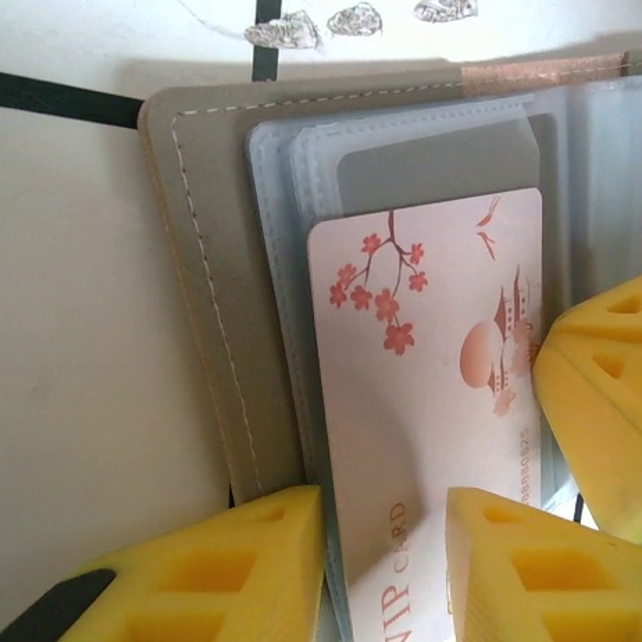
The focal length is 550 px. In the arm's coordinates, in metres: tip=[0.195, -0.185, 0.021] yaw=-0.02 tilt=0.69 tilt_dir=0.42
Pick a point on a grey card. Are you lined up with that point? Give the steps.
Grey card: pixel (437, 163)
Going straight down, the gripper lands at: (385, 510)
Gap right in the image ≈ 0.009 m
Gap up in the image ≈ 0.058 m
Image right, in the arm's axes = (cos(yaw), sin(yaw)) = (cos(-0.02), sin(-0.02)) = (1.000, -0.020)
Image up, in the arm's axes = (-sin(yaw), cos(yaw)) = (0.020, 1.000)
Move = gap right × image right + gap up × image up = 0.009 × (1.000, -0.020) + 0.058 × (0.020, 1.000) = (0.010, 0.058) m
Target = tip + move = (0.195, -0.185) + (0.010, 0.058) = (0.205, -0.127) m
Distance to move = √(0.010² + 0.058²) = 0.059 m
Lined up (within 0.02 m)? 0.059 ≥ 0.02, so no
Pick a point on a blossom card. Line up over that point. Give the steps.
Blossom card: pixel (423, 378)
Going straight down, the gripper lands at: (385, 510)
Gap right in the image ≈ 0.008 m
Gap up in the image ≈ 0.022 m
Image right, in the arm's axes = (cos(yaw), sin(yaw)) = (cos(-0.02), sin(-0.02)) = (1.000, -0.020)
Image up, in the arm's axes = (-sin(yaw), cos(yaw)) = (0.020, 1.000)
Move = gap right × image right + gap up × image up = 0.008 × (1.000, -0.020) + 0.022 × (0.020, 1.000) = (0.008, 0.022) m
Target = tip + move = (0.195, -0.185) + (0.008, 0.022) = (0.203, -0.163) m
Distance to move = √(0.008² + 0.022²) = 0.023 m
Lined up already (within 0.02 m)? 0.023 ≥ 0.02, so no
